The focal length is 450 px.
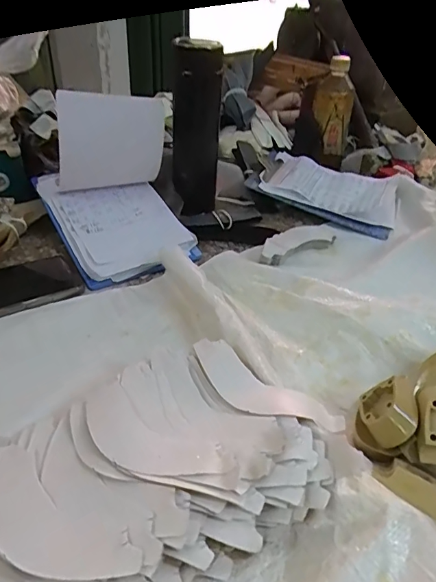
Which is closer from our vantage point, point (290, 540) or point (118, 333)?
point (290, 540)

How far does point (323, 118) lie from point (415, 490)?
667 mm

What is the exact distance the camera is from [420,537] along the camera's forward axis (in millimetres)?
271

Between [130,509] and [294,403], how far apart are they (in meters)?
0.138

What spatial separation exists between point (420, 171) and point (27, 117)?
2.223 feet

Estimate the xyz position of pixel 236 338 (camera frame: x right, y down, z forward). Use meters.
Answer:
(0.016, 0.041, 0.391)

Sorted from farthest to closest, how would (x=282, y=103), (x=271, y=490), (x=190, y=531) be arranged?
(x=282, y=103) → (x=271, y=490) → (x=190, y=531)

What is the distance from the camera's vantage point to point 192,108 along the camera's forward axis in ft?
2.003

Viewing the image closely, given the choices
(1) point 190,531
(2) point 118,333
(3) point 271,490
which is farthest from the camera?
(2) point 118,333

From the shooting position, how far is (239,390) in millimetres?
345

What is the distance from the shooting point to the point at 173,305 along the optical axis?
1.556 feet

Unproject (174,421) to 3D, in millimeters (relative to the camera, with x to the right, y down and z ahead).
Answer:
(-31, 93, 320)

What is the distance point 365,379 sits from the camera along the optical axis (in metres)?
0.411

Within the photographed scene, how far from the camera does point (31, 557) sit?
0.253 meters

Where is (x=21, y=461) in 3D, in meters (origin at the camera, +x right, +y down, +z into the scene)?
(-0.134, 0.116, 0.305)

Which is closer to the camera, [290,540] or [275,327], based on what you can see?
[290,540]

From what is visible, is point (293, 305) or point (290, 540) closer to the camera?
point (290, 540)

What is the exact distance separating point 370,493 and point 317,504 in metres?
0.035

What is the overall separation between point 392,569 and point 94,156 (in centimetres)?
58.2

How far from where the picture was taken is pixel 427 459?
31.9 centimetres

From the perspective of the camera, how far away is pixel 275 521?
28.8 centimetres

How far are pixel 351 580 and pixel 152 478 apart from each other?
130 millimetres

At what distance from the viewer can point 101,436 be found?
0.311 m
